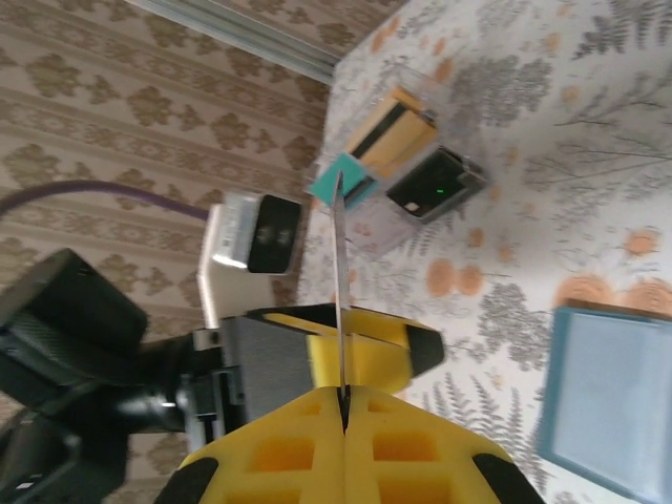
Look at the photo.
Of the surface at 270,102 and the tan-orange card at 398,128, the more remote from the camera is the surface at 270,102.
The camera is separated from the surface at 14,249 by 58.9 centimetres.
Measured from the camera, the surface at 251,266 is 20.8 centimetres away.
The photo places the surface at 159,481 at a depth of 66.9 centimetres.
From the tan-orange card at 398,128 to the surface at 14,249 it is 57.7 centimetres.
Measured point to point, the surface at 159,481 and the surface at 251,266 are 64.4 centimetres apart.
